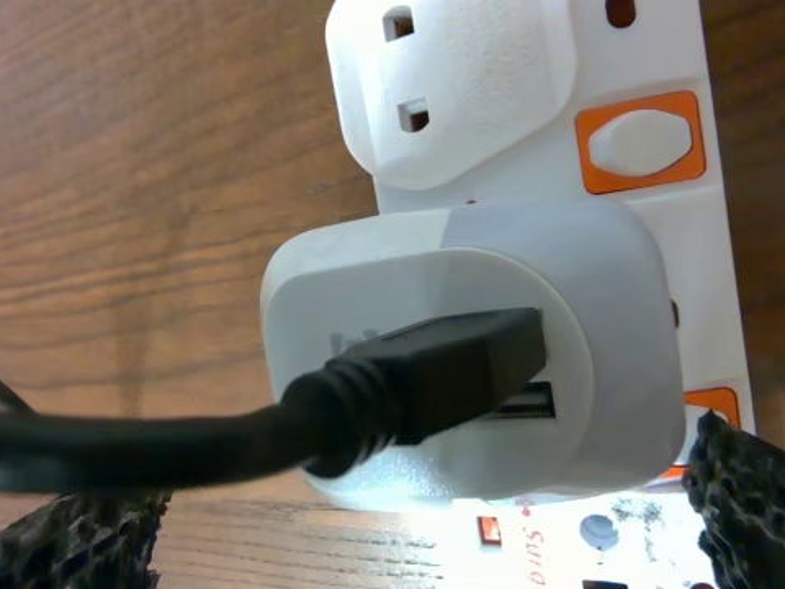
Relative to the gripper's fingertips, the white adapter at 380,272 is positioned 0.3 cm to the left, 4.1 cm up and 0.1 cm forward.
